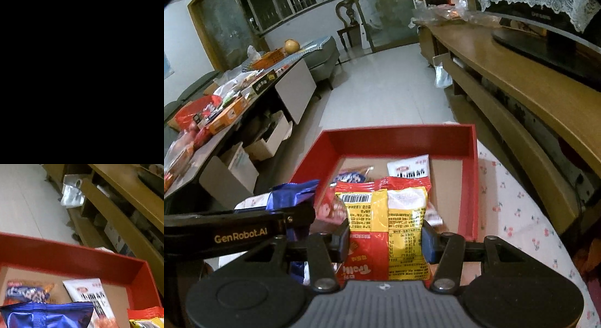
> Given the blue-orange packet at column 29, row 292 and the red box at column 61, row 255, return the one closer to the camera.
the blue-orange packet
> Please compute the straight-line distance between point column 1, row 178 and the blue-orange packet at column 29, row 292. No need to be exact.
144 centimeters
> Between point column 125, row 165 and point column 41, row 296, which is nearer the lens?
point column 41, row 296
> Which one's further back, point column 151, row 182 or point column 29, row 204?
point column 29, row 204
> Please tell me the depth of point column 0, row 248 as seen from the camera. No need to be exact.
34 centimeters
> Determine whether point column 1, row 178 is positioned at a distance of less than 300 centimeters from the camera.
yes
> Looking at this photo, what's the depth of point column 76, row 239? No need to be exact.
99 centimeters
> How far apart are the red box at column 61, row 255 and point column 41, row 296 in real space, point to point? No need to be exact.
9 centimeters
